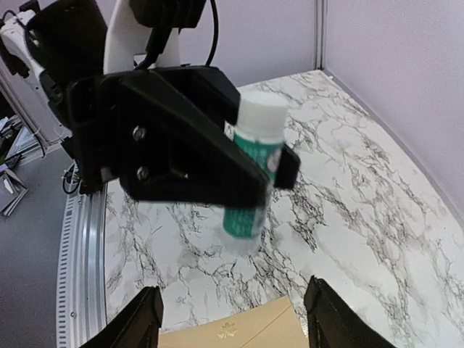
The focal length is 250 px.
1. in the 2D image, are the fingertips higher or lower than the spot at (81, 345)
higher
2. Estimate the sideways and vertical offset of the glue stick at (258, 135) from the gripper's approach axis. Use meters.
0.010 m right; 0.061 m up
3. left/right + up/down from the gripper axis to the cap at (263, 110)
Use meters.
0.012 m right; 0.070 m up
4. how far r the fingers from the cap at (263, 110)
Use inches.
2.9 in
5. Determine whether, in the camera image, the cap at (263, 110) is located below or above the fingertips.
above
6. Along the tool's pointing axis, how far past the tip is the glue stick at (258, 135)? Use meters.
0.022 m
